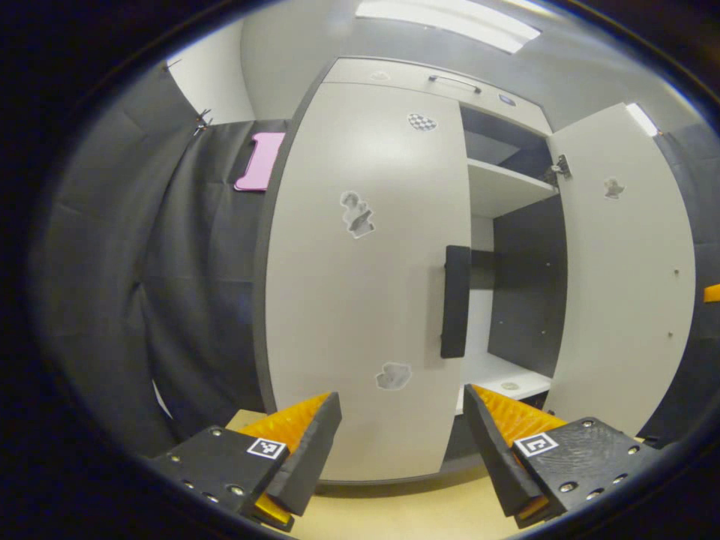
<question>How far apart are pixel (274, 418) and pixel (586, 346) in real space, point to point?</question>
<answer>Pixel (274, 418) and pixel (586, 346) are 46.5cm apart.</answer>
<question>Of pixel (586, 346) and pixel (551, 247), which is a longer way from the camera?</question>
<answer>Of pixel (586, 346) and pixel (551, 247), the one farther from the camera is pixel (551, 247).</answer>
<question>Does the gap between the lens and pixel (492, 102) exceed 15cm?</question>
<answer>Yes</answer>
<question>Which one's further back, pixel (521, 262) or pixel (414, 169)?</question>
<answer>Of the two, pixel (521, 262) and pixel (414, 169), the farther is pixel (521, 262).</answer>
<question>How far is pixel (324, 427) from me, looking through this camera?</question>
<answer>From the viewpoint of this photo, pixel (324, 427) is 10.6cm away.</answer>
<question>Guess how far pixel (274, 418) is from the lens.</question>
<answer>Judging by eye, pixel (274, 418) is 10.0cm from the camera.</answer>
